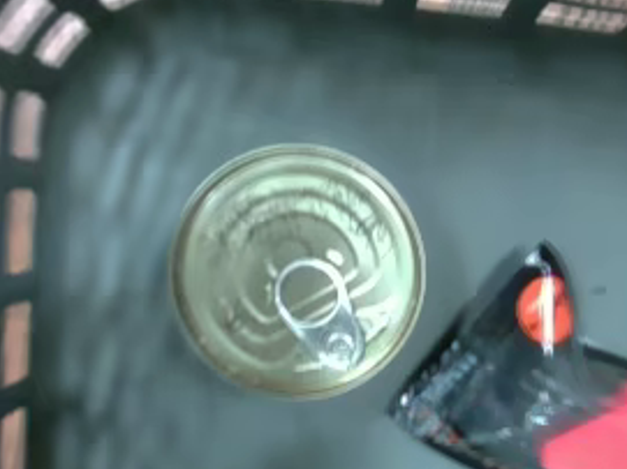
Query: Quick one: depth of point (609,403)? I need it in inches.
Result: 9.1 in
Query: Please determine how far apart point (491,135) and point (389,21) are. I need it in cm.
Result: 4.9 cm
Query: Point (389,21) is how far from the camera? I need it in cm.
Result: 24.0 cm
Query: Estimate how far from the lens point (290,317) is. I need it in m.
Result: 0.224 m
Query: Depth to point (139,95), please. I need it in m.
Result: 0.251 m
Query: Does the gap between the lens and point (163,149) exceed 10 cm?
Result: Yes
